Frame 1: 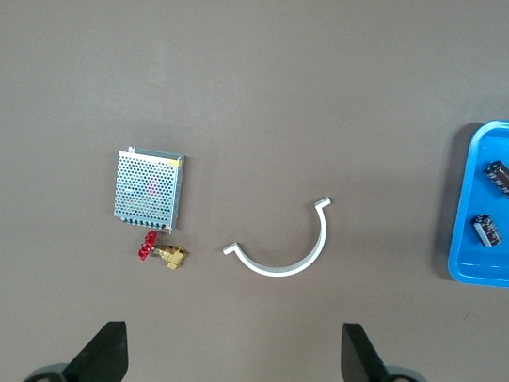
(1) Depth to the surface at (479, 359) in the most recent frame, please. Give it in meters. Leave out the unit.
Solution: 0.639
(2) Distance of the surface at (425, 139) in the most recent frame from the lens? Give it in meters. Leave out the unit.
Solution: 0.590
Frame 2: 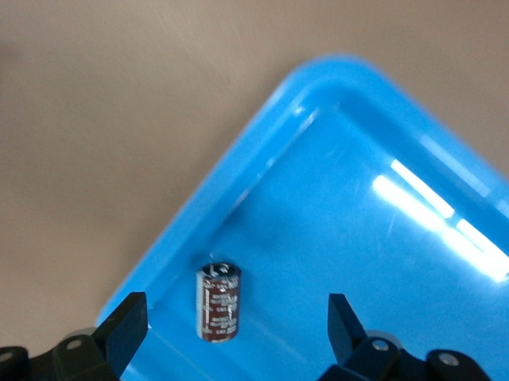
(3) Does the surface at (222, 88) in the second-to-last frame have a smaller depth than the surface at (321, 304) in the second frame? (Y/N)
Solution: N
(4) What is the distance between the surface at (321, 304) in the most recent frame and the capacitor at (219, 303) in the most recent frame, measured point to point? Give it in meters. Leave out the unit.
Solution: 0.073
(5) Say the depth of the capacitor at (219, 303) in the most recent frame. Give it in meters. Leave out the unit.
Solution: 0.199
